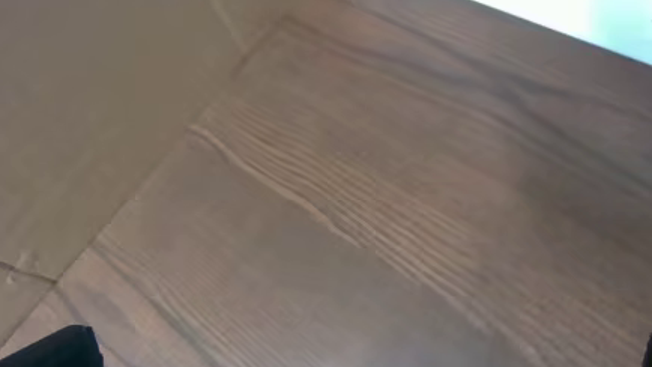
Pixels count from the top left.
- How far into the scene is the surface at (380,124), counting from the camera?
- 59.9 cm
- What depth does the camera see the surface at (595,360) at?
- 44.3 cm
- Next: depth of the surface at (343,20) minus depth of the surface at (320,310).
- 15.9 cm
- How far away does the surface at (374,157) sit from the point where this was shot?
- 58.3 cm
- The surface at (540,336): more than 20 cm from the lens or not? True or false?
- True
